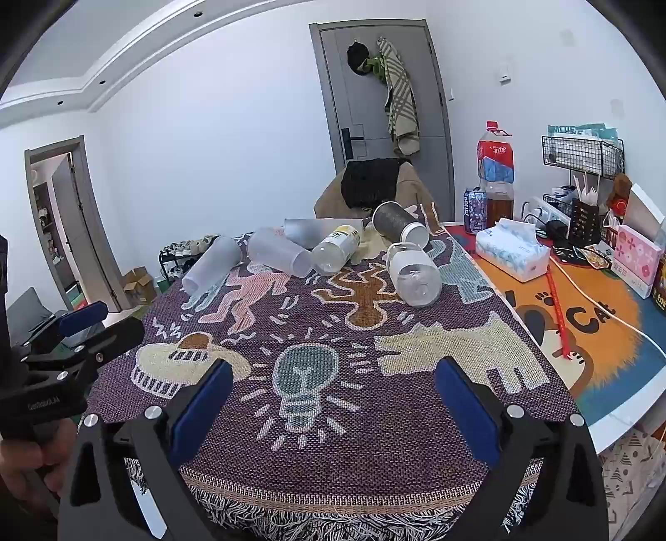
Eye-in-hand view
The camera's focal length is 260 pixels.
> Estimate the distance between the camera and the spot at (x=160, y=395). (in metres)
The depth is 0.3 m.
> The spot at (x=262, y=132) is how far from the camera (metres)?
1.6 m.
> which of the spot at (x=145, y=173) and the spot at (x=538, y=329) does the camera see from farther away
The spot at (x=145, y=173) sits farther back.
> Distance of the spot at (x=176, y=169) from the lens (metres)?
Roughly 1.7 m from the viewpoint.
